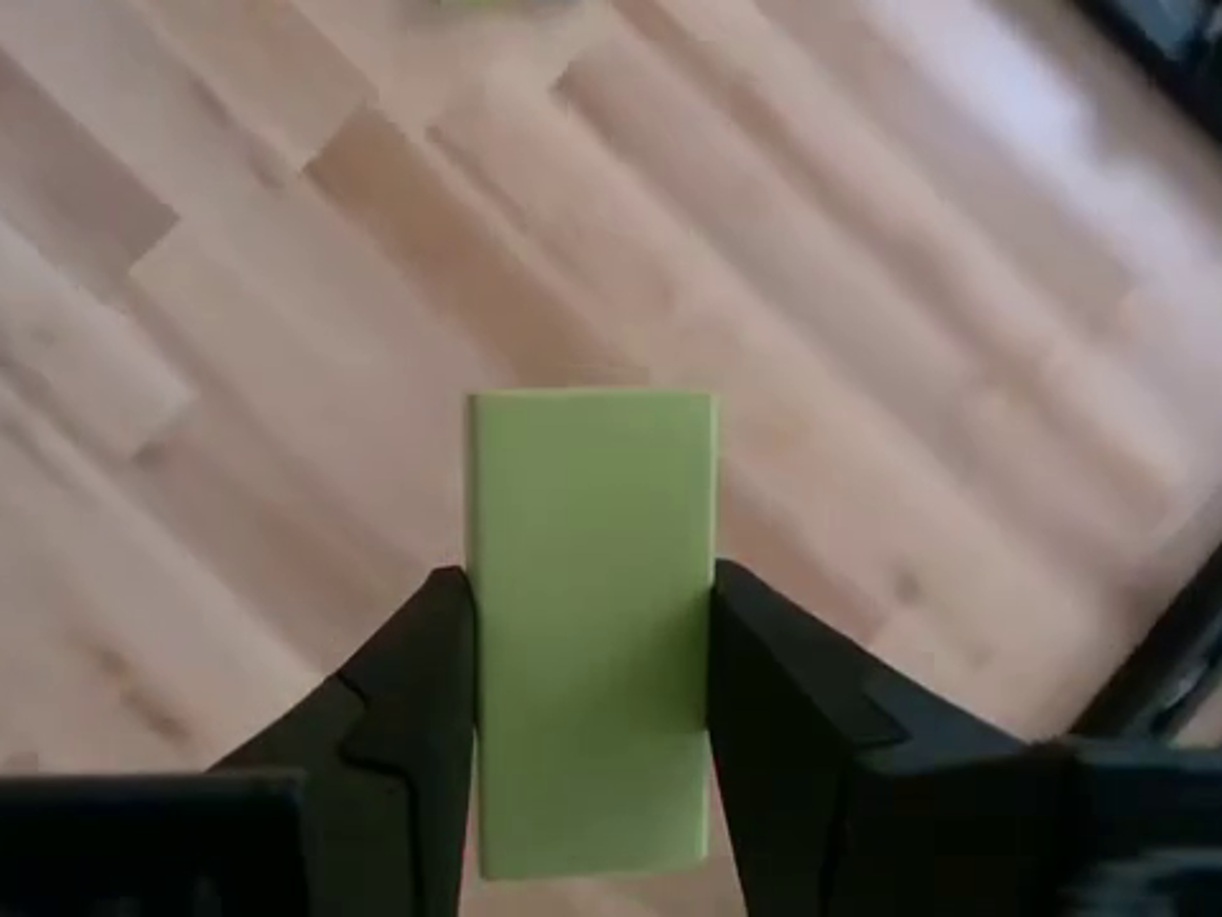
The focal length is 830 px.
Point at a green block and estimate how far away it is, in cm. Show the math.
Location: (591, 457)
Opposite edges: (591, 390), (591, 872)
Span in pixels = 872 - 390 = 482 px
Physical span ~ 5.8 cm
Distance from the camera = focal length * physical span / span in pixels = 830 * 5.8 / 482 = 10.0 cm
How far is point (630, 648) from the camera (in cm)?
9.7
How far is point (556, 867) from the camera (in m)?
0.099
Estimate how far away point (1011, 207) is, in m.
0.344
